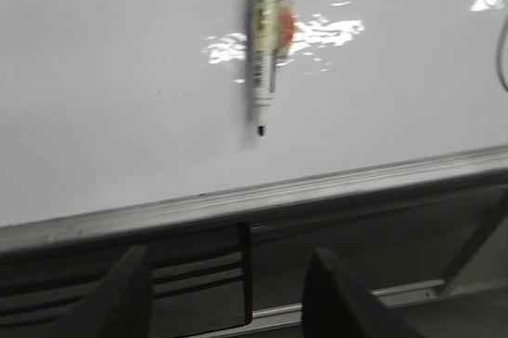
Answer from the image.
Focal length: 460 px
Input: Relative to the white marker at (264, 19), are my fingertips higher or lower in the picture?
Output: lower
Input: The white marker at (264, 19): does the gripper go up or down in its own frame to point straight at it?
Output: up
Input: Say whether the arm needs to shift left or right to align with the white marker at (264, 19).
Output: right
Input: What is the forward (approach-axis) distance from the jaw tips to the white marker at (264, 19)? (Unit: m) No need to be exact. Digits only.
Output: 0.20
